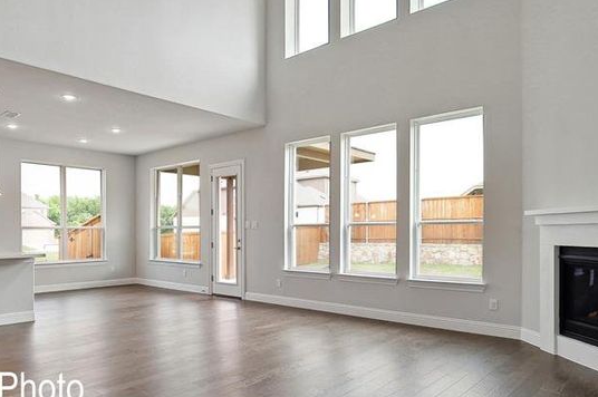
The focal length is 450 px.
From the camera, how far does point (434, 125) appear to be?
589 cm

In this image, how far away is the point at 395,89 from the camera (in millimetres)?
6130

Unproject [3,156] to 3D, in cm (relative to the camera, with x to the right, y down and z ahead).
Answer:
(-542, -77, 788)

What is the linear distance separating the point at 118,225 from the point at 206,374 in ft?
22.9

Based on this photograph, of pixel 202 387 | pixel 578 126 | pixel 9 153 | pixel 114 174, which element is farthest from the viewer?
pixel 114 174

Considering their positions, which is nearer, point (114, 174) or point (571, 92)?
point (571, 92)

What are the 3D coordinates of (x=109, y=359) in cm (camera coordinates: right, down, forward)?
(-170, 145, 380)

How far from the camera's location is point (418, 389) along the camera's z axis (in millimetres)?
3301

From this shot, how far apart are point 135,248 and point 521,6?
27.0 feet

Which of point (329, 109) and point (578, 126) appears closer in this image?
point (578, 126)

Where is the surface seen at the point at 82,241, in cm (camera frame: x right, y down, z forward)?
(-458, 90, 906)

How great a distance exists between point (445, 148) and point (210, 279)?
4696 mm

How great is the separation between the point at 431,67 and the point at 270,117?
264 centimetres

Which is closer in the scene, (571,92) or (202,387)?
(202,387)

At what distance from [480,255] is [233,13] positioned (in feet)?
16.3

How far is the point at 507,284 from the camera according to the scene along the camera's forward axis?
5.12 metres

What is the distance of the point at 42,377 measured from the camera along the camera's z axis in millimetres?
3258

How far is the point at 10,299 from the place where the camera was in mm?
5304

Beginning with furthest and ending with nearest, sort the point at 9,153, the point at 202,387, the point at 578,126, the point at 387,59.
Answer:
1. the point at 9,153
2. the point at 387,59
3. the point at 578,126
4. the point at 202,387

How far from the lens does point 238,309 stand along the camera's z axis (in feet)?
21.8

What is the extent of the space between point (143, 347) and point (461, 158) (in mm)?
4144

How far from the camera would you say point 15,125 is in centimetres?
701

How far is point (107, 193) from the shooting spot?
9.48 m
